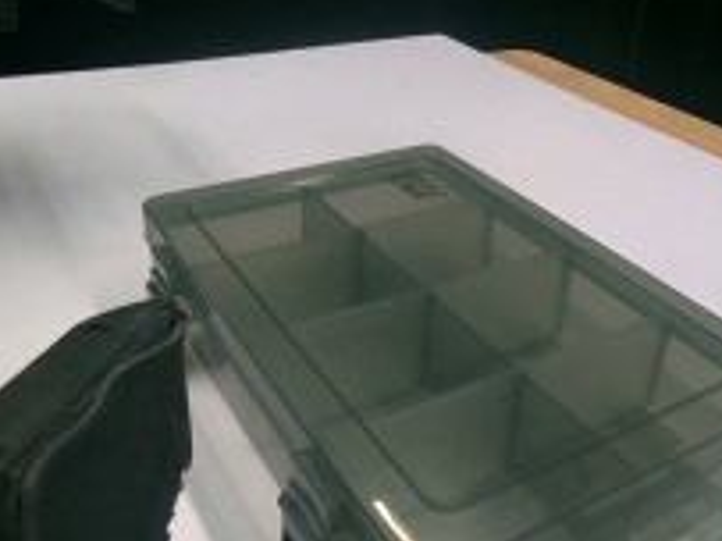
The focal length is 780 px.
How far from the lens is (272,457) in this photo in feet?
0.742

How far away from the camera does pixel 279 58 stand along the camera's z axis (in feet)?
2.081

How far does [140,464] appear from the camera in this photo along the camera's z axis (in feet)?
0.259

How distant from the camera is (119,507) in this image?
7.5 cm

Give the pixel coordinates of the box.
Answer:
(464, 371)

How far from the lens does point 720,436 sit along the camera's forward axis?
19.2 cm

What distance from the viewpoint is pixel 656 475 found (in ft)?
0.591

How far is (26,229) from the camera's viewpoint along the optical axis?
1.227 feet

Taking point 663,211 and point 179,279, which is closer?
point 179,279

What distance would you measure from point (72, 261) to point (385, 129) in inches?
8.94

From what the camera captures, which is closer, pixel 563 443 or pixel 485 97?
pixel 563 443

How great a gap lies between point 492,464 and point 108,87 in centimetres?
46.0

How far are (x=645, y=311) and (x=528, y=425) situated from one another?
83 mm

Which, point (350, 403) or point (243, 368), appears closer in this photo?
point (350, 403)

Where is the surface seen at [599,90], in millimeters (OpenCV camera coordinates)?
(203, -153, 645)

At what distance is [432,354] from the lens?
263 mm

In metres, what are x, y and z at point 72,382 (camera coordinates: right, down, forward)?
(-0.026, 0.010, 0.073)

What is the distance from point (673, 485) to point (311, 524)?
0.090 m
